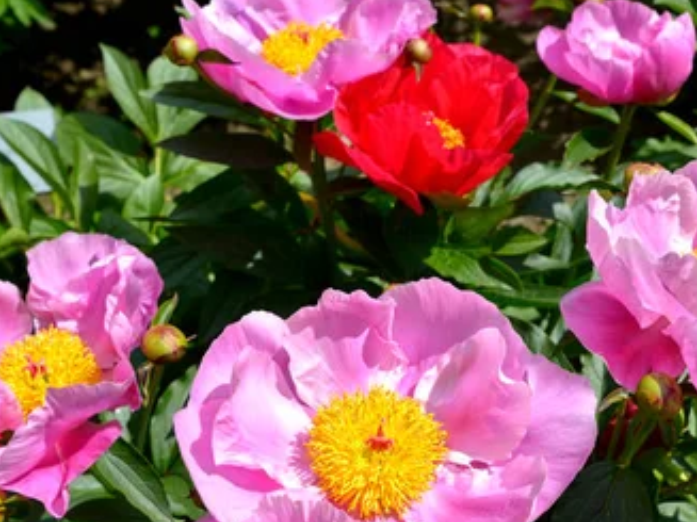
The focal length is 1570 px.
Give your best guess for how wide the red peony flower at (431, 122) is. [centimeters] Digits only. 9.0
